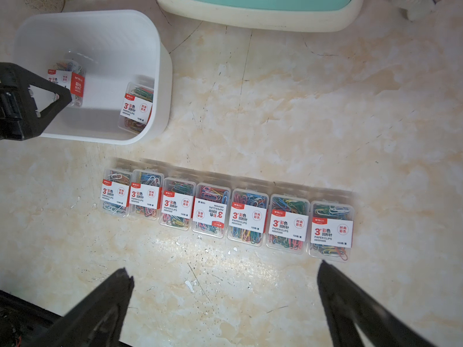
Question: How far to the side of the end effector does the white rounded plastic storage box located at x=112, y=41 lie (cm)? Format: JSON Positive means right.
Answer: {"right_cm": -18.3}

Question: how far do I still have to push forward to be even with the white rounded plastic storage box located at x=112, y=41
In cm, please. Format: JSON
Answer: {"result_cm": 29.9}

